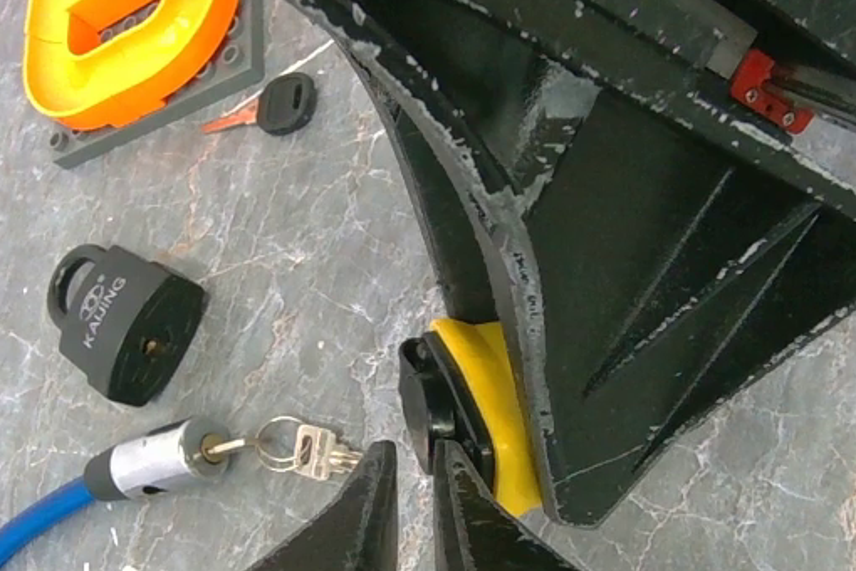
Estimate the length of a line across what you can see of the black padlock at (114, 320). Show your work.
Real span: about 5.2 cm
Opposite edges: (87, 376), (145, 260)
Span in pixels = sqrt((145 - 87)^2 + (376 - 260)^2) = 130 px
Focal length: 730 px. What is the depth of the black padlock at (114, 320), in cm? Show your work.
Depth = focal length * real span / span in pixels = 730 * 5.2 / 130 = 29.2 cm
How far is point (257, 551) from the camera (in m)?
0.266
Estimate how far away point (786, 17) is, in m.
0.090
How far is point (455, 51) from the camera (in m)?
0.083
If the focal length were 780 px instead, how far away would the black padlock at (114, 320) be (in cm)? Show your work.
Depth = focal length * real span / span in pixels = 780 * 5.2 / 130 = 31.2 cm
